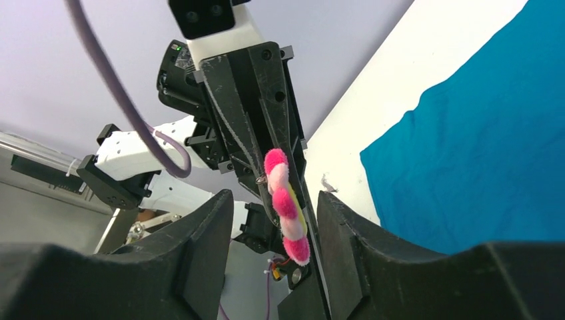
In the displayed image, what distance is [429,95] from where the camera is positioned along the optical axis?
19.04 inches

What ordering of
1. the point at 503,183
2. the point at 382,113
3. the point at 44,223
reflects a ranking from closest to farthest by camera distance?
the point at 503,183 → the point at 382,113 → the point at 44,223

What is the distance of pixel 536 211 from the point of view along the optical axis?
29.4 centimetres

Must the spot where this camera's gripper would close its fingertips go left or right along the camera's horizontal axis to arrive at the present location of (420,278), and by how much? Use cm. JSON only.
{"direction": "right", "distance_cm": 2.6}

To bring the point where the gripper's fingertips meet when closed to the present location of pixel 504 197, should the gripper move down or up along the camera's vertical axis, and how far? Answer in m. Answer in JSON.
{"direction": "down", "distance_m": 0.025}

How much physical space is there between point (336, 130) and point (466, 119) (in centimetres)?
34.0

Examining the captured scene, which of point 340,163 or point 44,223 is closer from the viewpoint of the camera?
point 340,163

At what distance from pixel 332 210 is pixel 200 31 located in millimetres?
174

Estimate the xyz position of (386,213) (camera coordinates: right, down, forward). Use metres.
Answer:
(0.172, 0.087, 0.467)

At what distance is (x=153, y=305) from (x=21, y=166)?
3.356ft

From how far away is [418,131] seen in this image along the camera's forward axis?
478 millimetres

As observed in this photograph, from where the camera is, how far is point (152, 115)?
759 millimetres

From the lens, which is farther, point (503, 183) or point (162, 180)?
point (162, 180)

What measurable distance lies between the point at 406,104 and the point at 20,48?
0.820m

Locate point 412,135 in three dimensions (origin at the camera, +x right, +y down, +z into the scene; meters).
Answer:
(0.223, -0.040, 0.486)

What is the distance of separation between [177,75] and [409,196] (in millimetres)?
365

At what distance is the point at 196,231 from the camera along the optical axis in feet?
0.287

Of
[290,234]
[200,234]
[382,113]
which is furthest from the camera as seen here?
[382,113]

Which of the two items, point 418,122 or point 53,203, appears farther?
point 53,203

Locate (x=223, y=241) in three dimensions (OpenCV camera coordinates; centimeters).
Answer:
(-2.3, 3.3, 11.8)

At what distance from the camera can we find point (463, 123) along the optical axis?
41.1 centimetres

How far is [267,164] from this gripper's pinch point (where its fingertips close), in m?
0.030

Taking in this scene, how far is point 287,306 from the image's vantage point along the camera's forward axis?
0.590 meters

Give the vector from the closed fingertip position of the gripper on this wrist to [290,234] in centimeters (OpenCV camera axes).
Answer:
(0.9, 2.2, 0.5)

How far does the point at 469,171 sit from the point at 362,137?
0.259 metres

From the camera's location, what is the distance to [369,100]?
65.3cm

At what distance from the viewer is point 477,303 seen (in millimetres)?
35
